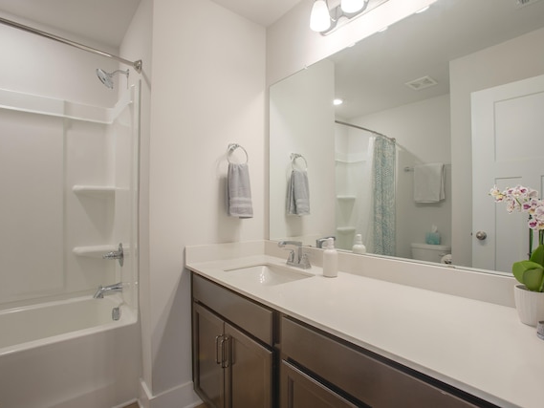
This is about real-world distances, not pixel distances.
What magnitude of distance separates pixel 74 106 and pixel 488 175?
111 inches

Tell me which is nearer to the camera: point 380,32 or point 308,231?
point 380,32

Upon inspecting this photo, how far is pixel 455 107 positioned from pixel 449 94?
7cm

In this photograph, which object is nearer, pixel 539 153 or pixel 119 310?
pixel 539 153

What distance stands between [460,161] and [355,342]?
857 millimetres

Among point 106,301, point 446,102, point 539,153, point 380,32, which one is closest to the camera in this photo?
point 539,153

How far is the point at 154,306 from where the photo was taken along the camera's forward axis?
5.17 ft

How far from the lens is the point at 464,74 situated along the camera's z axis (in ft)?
3.50

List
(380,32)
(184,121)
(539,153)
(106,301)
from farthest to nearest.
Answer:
1. (106,301)
2. (184,121)
3. (380,32)
4. (539,153)

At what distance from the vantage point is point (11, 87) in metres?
2.06

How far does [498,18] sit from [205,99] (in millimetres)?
1503

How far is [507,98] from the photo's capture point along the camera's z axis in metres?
0.95

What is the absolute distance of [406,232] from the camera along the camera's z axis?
1.24m

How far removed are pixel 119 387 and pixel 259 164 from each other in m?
1.65

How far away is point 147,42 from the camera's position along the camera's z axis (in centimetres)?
165

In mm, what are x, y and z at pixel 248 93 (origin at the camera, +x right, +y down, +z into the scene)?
(-169, -806, 1962)

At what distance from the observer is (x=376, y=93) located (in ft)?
4.55

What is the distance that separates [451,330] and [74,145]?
108 inches

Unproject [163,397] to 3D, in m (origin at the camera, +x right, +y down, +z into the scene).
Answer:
(-0.62, 1.10, 1.57)

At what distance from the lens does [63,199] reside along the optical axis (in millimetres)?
2217

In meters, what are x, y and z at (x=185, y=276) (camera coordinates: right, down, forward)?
(-0.53, 0.45, 1.69)

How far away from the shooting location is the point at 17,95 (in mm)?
2044

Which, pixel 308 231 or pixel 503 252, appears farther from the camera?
pixel 308 231
